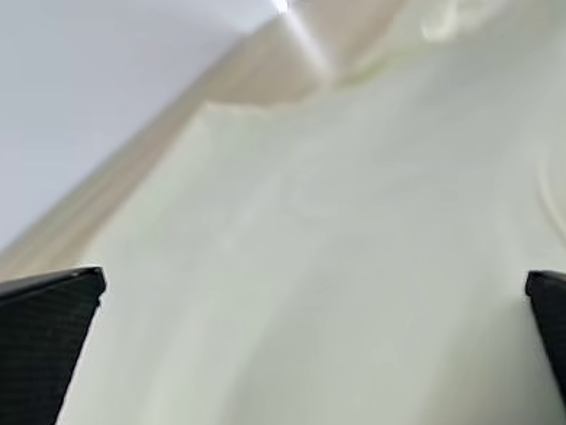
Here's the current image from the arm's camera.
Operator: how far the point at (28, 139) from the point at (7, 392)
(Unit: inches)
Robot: 25.2
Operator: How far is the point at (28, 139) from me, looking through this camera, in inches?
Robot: 24.4
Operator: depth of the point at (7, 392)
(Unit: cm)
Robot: 7.0
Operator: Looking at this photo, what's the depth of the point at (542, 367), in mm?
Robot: 107
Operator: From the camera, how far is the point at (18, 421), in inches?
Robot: 2.8
